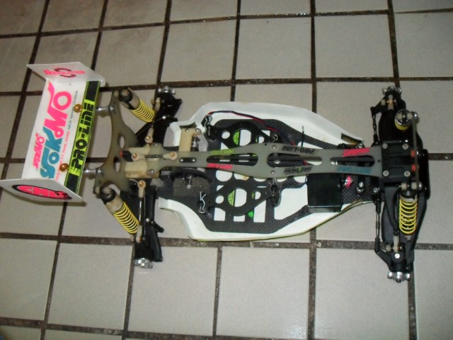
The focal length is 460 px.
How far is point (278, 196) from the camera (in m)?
0.431
